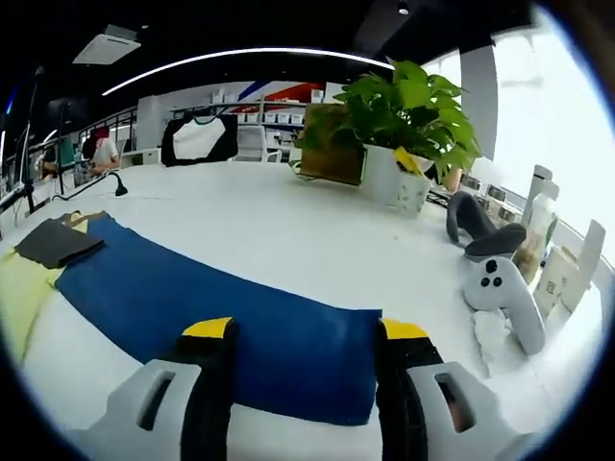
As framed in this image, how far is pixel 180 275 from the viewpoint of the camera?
0.496 feet

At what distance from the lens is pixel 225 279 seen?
15.8 centimetres

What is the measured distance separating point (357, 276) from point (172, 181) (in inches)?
22.09

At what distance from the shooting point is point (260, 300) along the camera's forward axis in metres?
0.14

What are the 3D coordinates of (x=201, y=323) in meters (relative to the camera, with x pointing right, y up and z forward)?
(-0.057, -0.052, 0.092)

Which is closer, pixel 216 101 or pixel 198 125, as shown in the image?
pixel 198 125

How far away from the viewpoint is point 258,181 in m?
0.52

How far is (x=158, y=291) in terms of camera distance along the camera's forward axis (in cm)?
12.7

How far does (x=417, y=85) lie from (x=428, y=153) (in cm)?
14.9

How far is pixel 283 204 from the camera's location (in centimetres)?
36.1

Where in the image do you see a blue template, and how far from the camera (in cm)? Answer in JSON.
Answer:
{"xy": [221, 311], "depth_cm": 12.7}

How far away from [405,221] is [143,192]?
0.59 metres

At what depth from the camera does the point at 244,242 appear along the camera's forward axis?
0.23m

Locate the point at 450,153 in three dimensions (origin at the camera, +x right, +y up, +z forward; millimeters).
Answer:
(324, 171, 345)

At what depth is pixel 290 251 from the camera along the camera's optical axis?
0.717 feet

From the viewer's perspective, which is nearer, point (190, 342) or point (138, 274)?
point (190, 342)

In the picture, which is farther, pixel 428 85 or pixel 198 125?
pixel 198 125

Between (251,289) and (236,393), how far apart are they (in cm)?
8.6
